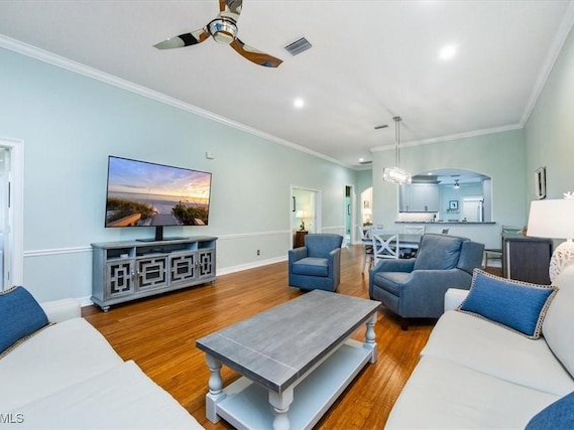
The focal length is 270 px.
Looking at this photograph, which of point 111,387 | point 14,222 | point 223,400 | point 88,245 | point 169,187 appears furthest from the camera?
point 169,187

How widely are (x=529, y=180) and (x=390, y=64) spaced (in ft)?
12.8

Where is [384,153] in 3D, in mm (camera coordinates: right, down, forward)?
(2546, -1616, 7225)

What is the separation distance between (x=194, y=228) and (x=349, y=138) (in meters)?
4.11

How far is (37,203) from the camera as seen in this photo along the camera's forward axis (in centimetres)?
302

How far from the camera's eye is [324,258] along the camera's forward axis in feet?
14.2

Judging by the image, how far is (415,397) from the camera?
1150 millimetres

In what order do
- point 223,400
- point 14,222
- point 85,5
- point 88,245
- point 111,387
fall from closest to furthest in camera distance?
point 111,387, point 223,400, point 85,5, point 14,222, point 88,245

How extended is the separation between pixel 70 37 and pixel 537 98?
615 cm

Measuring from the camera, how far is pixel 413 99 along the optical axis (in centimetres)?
432

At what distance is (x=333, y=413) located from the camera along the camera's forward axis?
5.40 feet

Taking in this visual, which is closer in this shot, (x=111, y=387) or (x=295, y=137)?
(x=111, y=387)

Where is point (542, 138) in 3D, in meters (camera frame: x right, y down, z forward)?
(3.62, -1.09, 4.01)

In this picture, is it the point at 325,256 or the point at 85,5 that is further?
the point at 325,256

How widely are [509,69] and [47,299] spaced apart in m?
6.30

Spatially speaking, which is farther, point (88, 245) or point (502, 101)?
point (502, 101)

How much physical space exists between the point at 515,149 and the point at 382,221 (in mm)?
3023

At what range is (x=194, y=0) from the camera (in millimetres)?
2273

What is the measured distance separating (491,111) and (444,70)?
6.94 feet

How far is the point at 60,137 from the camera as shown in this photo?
3.18m

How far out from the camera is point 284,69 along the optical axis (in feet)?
11.2

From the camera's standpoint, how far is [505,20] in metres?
2.63

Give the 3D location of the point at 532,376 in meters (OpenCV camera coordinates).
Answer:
(1.13, 0.75, 1.31)
